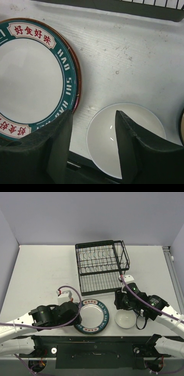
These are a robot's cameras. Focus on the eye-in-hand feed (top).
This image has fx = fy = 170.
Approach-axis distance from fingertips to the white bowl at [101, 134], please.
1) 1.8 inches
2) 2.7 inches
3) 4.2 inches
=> 1
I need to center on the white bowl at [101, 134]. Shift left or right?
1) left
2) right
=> 2
